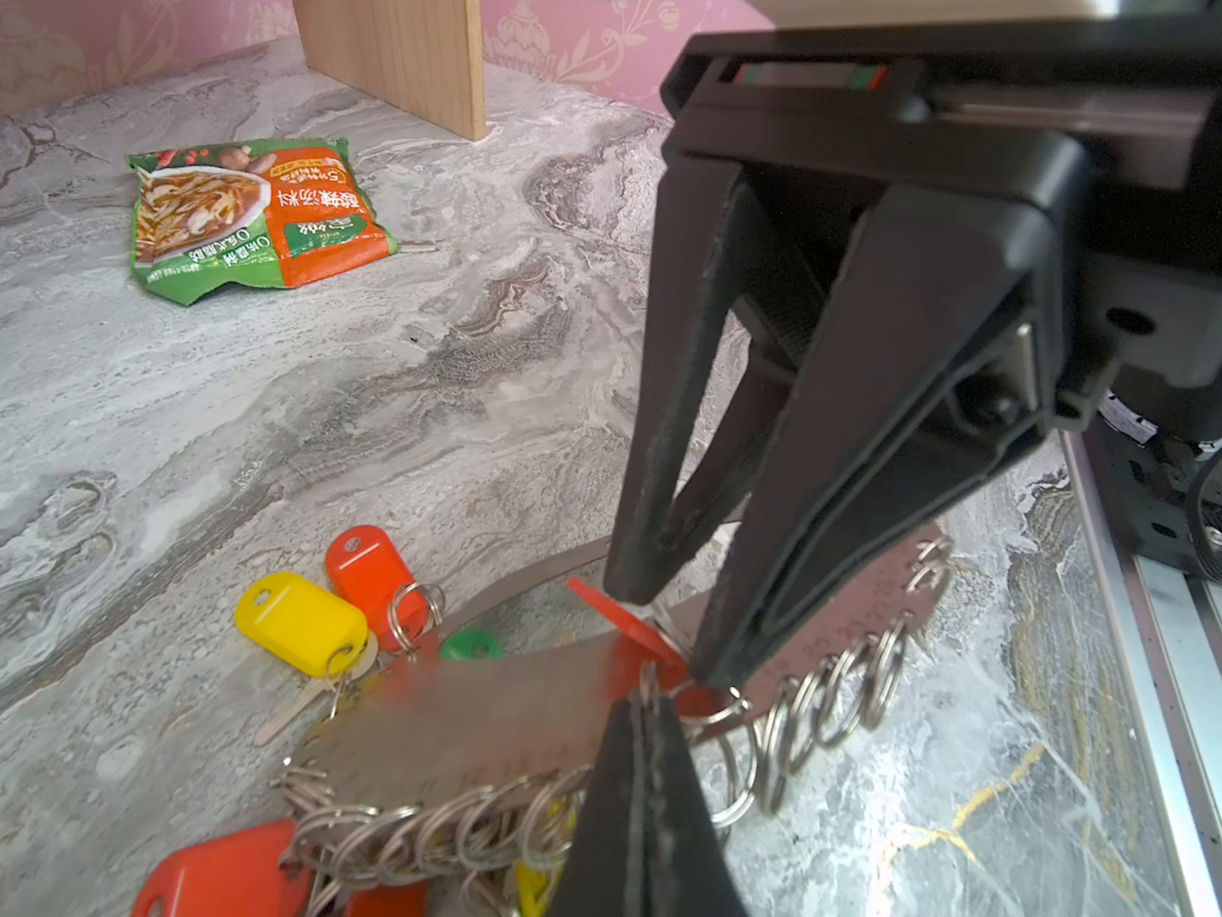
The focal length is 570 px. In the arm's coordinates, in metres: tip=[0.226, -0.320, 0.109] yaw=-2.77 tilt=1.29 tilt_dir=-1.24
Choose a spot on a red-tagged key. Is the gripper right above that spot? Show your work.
Red-tagged key: at (367, 569)
Going straight down, the gripper lands at: (592, 865)
Offset right in the image ≈ -0.085 m
Offset up in the image ≈ 0.078 m
Image right, in the arm's axes = (cos(yaw), sin(yaw)) = (cos(-2.77), sin(-2.77)) = (-0.932, -0.363)
Image up, in the arm's axes = (-sin(yaw), cos(yaw)) = (0.363, -0.932)
Move = offset right × image right + offset up × image up = -0.085 × (-0.932, -0.363) + 0.078 × (0.363, -0.932) = (0.108, -0.042) m
New position = tip + move = (0.226, -0.320) + (0.108, -0.042) = (0.334, -0.362) m
Length of the move = √(0.108² + (-0.042)²) = 0.116 m
Lined up (within 0.02 m)? 0.116 ≥ 0.02, so no
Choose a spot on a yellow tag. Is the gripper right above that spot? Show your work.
Yellow tag: at (294, 618)
Going straight down, the gripper lands at: (592, 865)
Offset right in the image ≈ -0.102 m
Offset up in the image ≈ 0.059 m
Image right, in the arm's axes = (cos(yaw), sin(yaw)) = (cos(-2.77), sin(-2.77)) = (-0.932, -0.363)
Image up, in the arm's axes = (-sin(yaw), cos(yaw)) = (0.363, -0.932)
Move = offset right × image right + offset up × image up = -0.102 × (-0.932, -0.363) + 0.059 × (0.363, -0.932) = (0.116, -0.018) m
New position = tip + move = (0.226, -0.320) + (0.116, -0.018) = (0.342, -0.338) m
Length of the move = √(0.116² + (-0.018)²) = 0.117 m
Lined up (within 0.02 m)? 0.117 ≥ 0.02, so no
